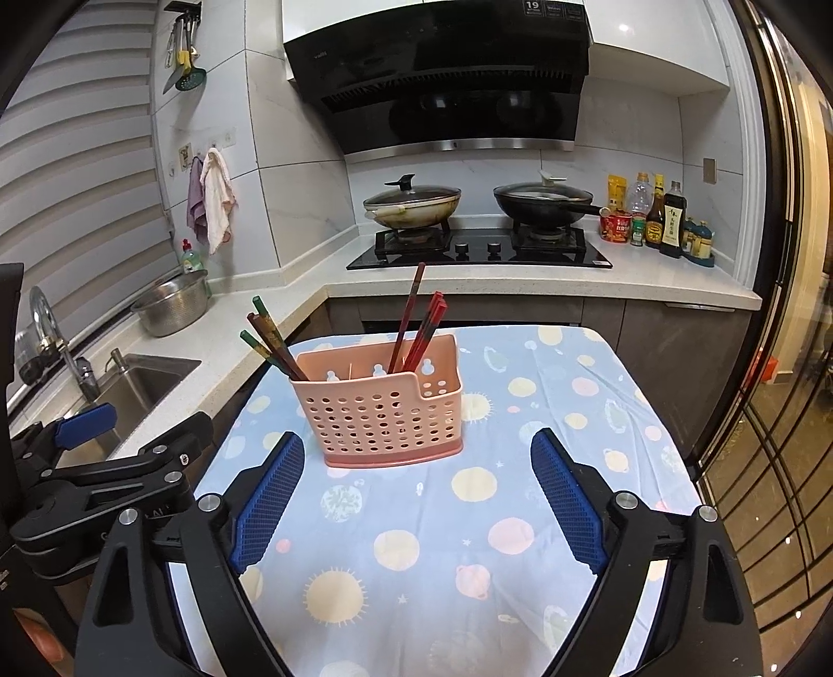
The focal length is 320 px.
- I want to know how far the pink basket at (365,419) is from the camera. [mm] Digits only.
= 354
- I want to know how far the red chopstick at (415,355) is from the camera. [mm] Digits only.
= 319
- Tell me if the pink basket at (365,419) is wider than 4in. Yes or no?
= Yes.
